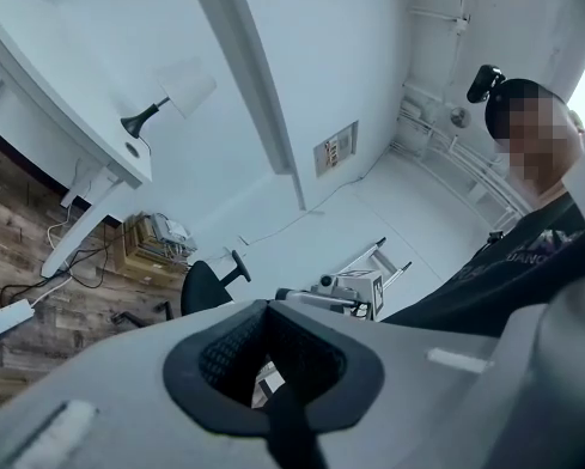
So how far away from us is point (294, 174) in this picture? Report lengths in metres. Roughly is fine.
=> 1.6
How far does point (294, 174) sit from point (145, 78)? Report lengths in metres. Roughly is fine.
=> 1.3
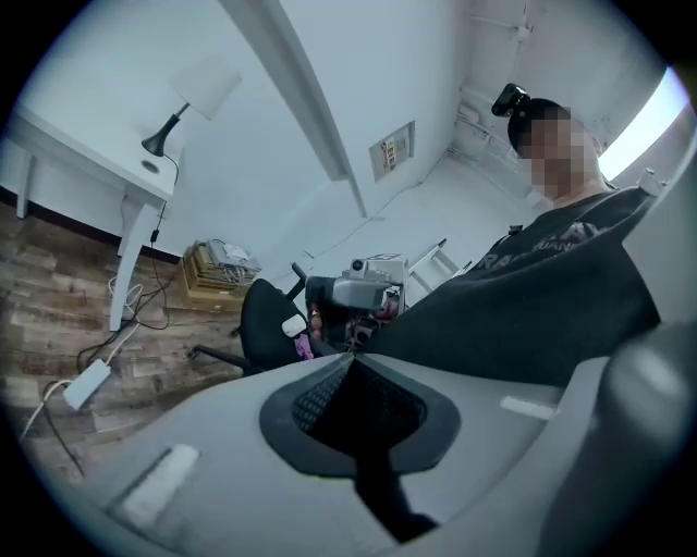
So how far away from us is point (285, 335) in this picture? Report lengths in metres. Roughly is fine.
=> 0.7
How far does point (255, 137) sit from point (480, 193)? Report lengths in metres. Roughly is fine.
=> 2.4
